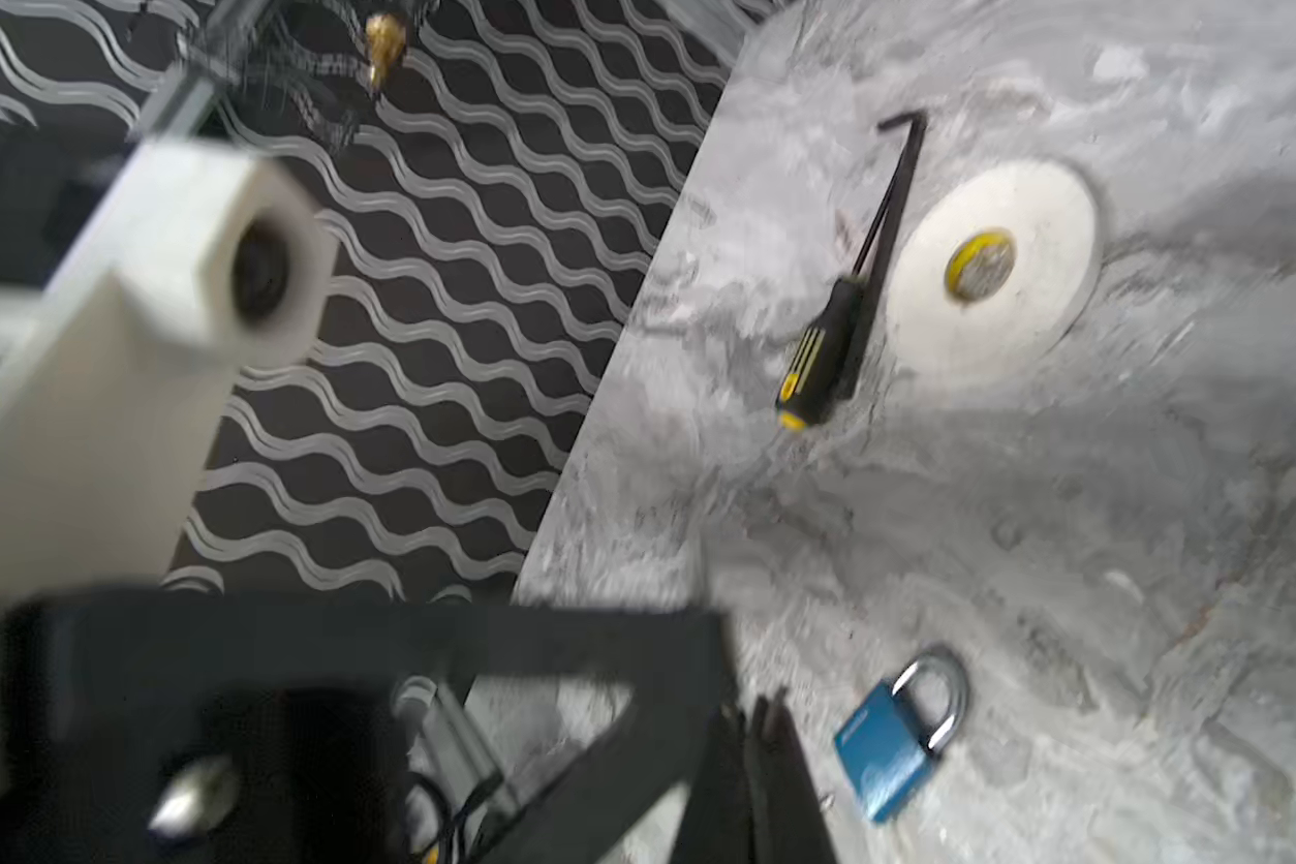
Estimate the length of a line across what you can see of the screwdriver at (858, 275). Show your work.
True span ~ 21.7 cm
Opposite edges: (801, 429), (920, 112)
Span in pixels = sqrt((920 - 801)**2 + (429 - 112)**2) = 339 px
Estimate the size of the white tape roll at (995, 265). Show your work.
True span ~ 11.6 cm
Opposite edges: (932, 378), (1059, 166)
Span in pixels = sqrt((1059 - 932)**2 + (378 - 166)**2) = 247 px
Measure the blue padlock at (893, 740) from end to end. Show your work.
True span ~ 6.3 cm
Opposite edges: (853, 787), (960, 664)
Span in pixels = sqrt((960 - 853)**2 + (787 - 664)**2) = 163 px
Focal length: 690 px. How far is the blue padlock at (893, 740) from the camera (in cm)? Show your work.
Depth = focal length * true span / span in pixels = 690 * 6.3 / 163 = 26.7 cm
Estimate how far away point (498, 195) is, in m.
0.693
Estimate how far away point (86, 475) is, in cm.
10.7
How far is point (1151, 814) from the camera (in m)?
0.217
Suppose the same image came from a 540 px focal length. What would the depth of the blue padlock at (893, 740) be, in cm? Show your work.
Depth = focal length * true span / span in pixels = 540 * 6.3 / 163 = 20.9 cm
